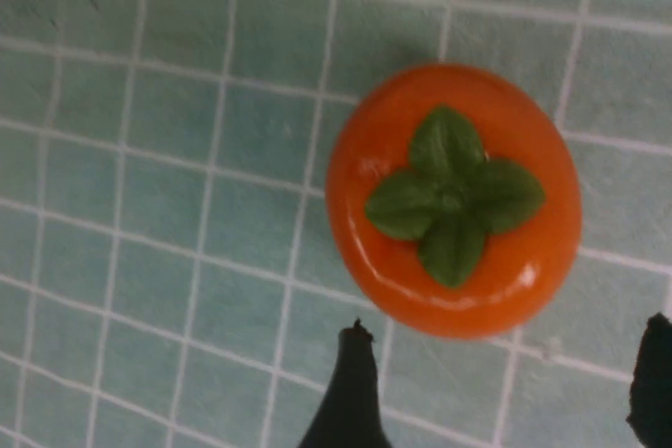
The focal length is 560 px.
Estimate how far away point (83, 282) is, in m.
0.31
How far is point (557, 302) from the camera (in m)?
0.22
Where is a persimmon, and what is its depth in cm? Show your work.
Pixel: (490, 297)
Edge pixels: (396, 75), (511, 327)
Size in the image = sqrt((511 - 396)^2 + (327 - 75)^2) = 277 px
Physical size: about 9.3 cm
Depth = focal length * physical size / size in the image = 560 * 9.3 / 277 = 18.8 cm
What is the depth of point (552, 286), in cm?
18.3
